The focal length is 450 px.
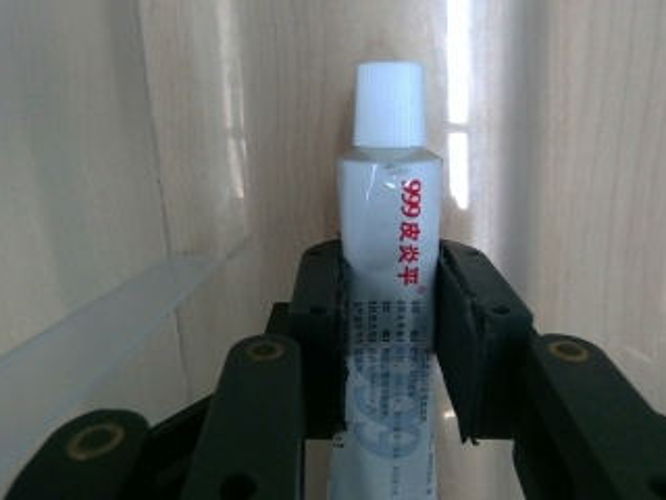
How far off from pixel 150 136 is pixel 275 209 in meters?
0.036

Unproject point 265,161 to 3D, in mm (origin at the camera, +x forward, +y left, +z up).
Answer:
(117, 17, 23)

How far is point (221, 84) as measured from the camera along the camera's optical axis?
0.369 feet

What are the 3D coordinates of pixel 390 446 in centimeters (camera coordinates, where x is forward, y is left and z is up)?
(9.5, -1.2, -4.2)

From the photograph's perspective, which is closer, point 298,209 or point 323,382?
point 323,382

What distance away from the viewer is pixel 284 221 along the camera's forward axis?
0.120m

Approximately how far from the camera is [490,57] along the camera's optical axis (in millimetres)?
109

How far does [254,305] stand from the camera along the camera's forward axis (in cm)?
12.6

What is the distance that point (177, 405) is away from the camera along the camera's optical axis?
135mm

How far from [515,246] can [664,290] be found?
1.75 inches

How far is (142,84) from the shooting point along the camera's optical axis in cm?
11.3

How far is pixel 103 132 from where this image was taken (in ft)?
0.382

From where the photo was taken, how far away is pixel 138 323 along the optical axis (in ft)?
0.418

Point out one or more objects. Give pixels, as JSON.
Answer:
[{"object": "white tube", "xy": [390, 259]}, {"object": "box", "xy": [67, 344]}]

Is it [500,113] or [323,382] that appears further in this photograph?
[500,113]

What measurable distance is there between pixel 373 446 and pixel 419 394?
1.5 cm
